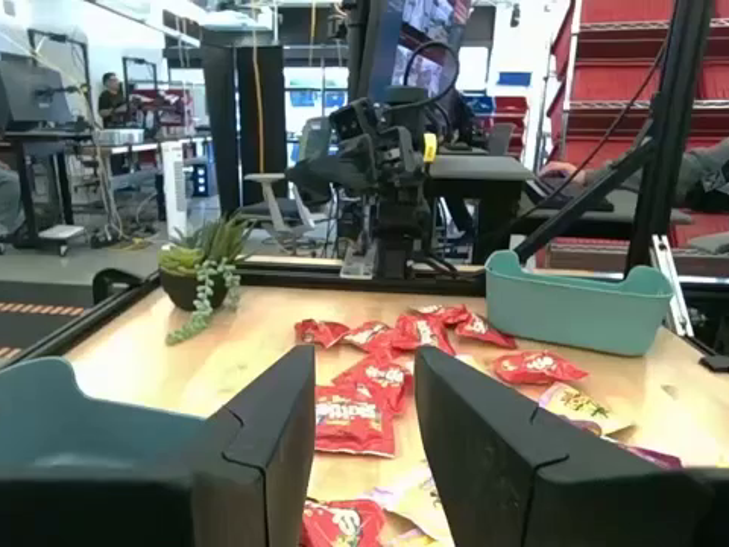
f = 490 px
Q: hey which is further back, the spot at (638, 64) or the spot at (72, 336)
A: the spot at (638, 64)
Q: Tell me the distance from the viewpoint to the spot at (511, 75).
A: 400 centimeters
Q: farther from camera: the spot at (47, 328) or the spot at (371, 482)?
A: the spot at (47, 328)
Q: How much farther from the viewer is the spot at (38, 221) than the spot at (187, 423)?
A: 372 centimeters
Q: The spot at (47, 328) from the spot at (371, 482), distance?
A: 281 centimeters
